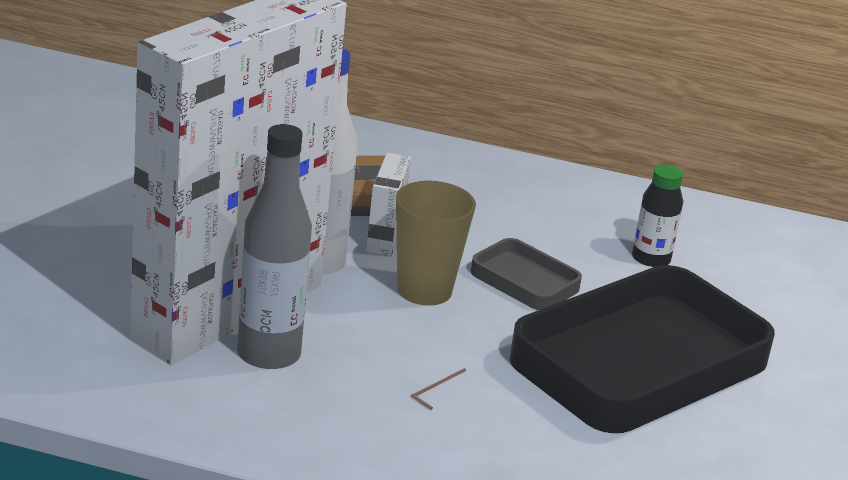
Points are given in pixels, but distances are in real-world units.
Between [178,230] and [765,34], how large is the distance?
910 mm

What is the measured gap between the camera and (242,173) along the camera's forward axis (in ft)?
5.217

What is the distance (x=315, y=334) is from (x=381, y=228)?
0.169 meters

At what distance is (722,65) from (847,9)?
167 millimetres

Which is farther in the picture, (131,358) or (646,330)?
(646,330)

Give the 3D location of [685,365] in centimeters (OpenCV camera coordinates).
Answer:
(25.2, 12.1, 170.6)

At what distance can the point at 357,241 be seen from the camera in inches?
72.64

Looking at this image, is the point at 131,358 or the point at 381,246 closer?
the point at 131,358

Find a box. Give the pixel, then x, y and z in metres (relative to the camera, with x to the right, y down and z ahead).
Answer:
(386,203), at (-0.038, -0.037, 1.795)

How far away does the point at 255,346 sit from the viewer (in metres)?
1.624

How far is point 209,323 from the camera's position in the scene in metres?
1.643

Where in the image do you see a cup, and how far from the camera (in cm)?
(431, 239), 170.5 cm

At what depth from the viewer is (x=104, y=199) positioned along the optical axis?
1.864 m

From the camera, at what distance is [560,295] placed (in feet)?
5.831

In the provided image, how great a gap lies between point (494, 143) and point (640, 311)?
23.44 inches

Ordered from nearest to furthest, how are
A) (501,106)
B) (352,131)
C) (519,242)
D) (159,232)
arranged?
1. (159,232)
2. (352,131)
3. (519,242)
4. (501,106)

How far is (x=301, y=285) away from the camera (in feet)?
5.260

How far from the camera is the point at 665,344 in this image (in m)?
1.734

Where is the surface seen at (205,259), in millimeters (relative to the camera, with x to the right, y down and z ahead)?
(-197, 18, 1599)
